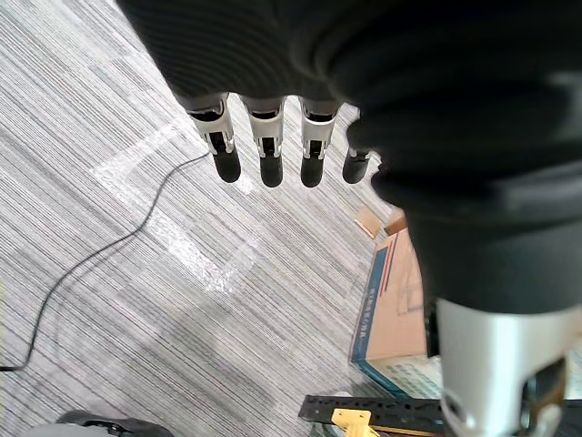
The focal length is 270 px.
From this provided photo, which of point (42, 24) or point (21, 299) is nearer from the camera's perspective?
point (21, 299)

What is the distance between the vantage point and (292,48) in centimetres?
6.3

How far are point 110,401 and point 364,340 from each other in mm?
557

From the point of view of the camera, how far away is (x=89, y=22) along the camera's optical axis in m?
0.748

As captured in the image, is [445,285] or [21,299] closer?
[445,285]

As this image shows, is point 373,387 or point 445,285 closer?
point 445,285

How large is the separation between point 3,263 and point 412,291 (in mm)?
833

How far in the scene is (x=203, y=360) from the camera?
21.58 inches

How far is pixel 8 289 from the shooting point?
44.3cm

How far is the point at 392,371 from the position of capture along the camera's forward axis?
65.0 cm

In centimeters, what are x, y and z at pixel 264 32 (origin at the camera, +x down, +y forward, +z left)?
(-4.4, 6.2, 0.8)

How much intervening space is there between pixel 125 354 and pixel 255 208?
45.0 centimetres

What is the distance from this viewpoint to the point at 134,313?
525mm

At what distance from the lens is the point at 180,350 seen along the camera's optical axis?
0.536 meters

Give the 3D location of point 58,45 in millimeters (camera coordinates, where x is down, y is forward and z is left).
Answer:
(-453, 672, 598)

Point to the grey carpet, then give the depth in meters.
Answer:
(136, 228), 0.593 meters

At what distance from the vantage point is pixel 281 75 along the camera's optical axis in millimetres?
75
